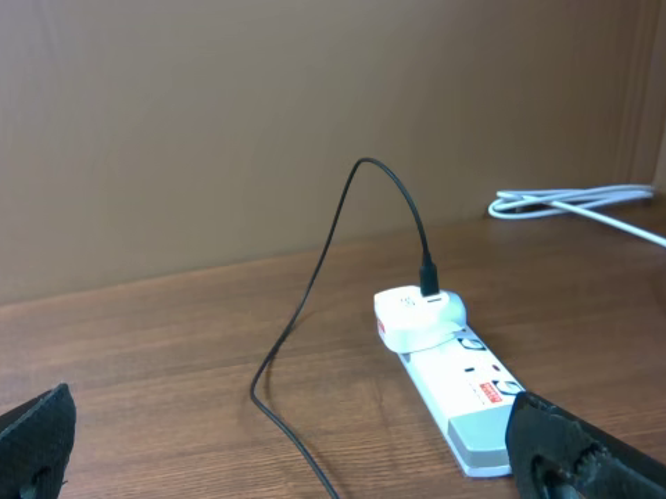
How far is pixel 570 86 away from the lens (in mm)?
608

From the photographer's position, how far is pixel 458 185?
25.15 inches

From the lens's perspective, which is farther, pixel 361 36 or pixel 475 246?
pixel 475 246

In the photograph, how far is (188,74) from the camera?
1.716ft

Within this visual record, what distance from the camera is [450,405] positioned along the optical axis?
313 millimetres

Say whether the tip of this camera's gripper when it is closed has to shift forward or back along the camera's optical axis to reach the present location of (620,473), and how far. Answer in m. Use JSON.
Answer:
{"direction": "back", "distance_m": 0.026}

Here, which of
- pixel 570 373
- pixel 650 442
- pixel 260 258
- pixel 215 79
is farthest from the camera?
pixel 260 258

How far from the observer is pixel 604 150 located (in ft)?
2.138

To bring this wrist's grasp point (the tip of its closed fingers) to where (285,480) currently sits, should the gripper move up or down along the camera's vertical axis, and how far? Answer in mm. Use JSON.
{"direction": "down", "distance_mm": 121}

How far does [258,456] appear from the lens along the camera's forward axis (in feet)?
1.044

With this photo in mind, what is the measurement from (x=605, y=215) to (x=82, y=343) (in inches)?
26.21

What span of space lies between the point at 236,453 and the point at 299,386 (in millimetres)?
80

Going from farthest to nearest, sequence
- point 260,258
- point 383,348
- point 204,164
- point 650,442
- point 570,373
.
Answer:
1. point 260,258
2. point 204,164
3. point 383,348
4. point 570,373
5. point 650,442

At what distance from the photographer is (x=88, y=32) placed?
19.15 inches

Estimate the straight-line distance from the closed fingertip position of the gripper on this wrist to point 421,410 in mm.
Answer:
274

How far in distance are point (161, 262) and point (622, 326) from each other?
0.530 metres

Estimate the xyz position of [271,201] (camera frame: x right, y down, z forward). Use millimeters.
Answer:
(-84, -65, 604)

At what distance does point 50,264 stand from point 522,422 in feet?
2.141

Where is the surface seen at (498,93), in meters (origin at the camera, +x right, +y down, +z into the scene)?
(0.211, -0.201, 0.597)

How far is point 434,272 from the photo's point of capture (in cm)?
37.4

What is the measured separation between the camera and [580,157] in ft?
2.133

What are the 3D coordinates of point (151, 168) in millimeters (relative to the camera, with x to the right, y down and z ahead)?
(-233, -105, 559)

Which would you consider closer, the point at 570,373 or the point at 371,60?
the point at 570,373

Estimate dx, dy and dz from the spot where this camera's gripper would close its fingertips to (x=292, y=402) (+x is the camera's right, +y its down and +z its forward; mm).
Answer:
(-25, 90, 270)

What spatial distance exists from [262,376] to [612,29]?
1.942 ft

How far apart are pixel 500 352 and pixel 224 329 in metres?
0.270
